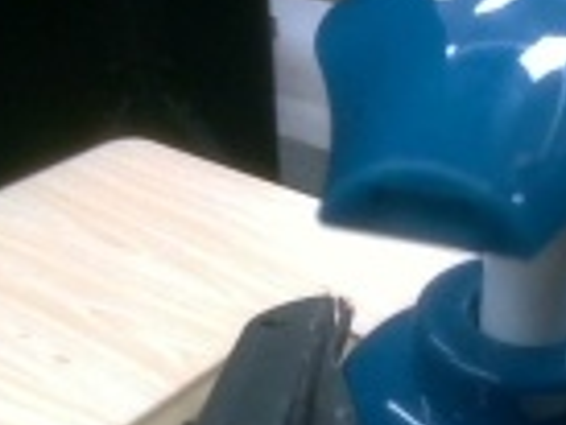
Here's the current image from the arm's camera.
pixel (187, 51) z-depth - 1.537 m
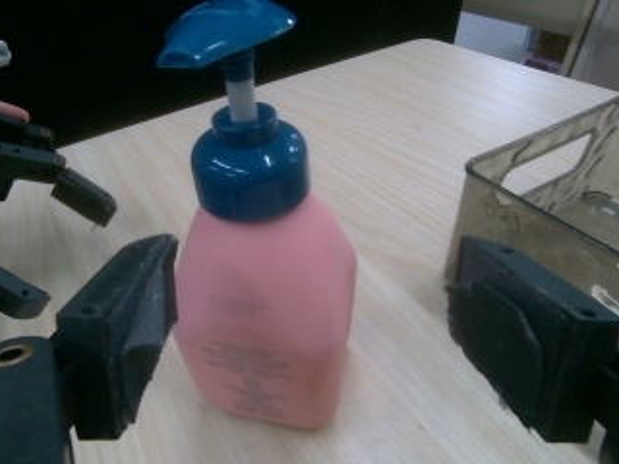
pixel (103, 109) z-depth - 0.837 m
